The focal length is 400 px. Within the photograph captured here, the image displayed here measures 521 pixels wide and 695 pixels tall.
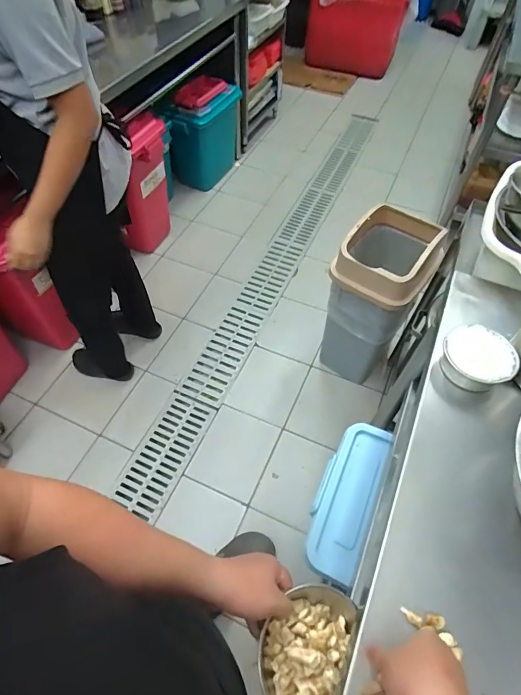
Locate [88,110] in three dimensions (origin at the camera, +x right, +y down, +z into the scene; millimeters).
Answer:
(-386, -529, 899)

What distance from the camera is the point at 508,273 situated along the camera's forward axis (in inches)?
34.28

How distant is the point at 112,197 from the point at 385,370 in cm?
127.9

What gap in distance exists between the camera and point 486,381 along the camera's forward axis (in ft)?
2.158

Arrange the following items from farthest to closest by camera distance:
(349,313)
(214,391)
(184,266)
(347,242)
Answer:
1. (184,266)
2. (214,391)
3. (349,313)
4. (347,242)

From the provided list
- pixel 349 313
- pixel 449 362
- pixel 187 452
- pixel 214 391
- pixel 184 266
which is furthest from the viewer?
pixel 184 266

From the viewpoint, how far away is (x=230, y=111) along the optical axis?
8.316ft

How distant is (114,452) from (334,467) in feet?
3.176

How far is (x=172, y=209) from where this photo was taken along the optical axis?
8.768 ft

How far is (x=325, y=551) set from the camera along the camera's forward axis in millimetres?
949

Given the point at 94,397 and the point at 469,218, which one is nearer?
the point at 469,218

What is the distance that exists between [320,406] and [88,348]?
108.4 cm

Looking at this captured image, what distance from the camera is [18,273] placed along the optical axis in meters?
1.553

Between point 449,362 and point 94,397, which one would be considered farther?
point 94,397

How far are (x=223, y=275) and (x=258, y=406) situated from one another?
851 millimetres

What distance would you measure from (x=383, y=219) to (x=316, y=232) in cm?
114.0

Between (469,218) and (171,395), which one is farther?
(171,395)

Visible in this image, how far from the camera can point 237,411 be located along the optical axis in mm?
1747

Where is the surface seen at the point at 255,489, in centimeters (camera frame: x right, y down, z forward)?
(-1.8, 54.4, 154.2)

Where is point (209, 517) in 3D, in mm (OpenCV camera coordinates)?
(-188, 626, 1479)

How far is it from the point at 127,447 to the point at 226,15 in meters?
2.197

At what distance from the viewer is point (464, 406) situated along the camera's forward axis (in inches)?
27.67

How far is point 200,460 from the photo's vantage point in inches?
63.53
